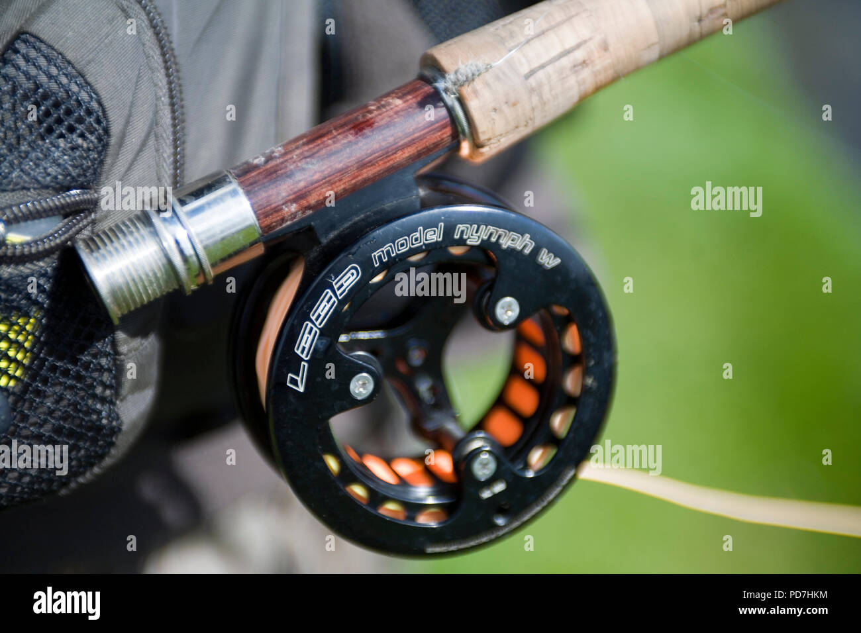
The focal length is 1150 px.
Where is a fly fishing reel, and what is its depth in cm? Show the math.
Location: (393, 366)
Endpoints: (246, 420), (608, 322)
Size in pixels = sqrt((608 - 246)**2 + (420 - 322)**2) = 375 px
True size ~ 9.3 cm
Depth = focal length * true size / size in pixels = 1150 * 9.3 / 375 = 28.5 cm
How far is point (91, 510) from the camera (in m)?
0.321
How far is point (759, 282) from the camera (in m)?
0.362
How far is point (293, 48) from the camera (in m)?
0.321
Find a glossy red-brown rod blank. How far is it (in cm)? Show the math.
Location: (346, 153)
Endpoints: (250, 200), (444, 106)
Size in pixels = sqrt((444 - 250)**2 + (200 - 106)**2) = 216 px
True size ~ 4.9 cm
Depth = focal length * true size / size in pixels = 1150 * 4.9 / 216 = 26.1 cm
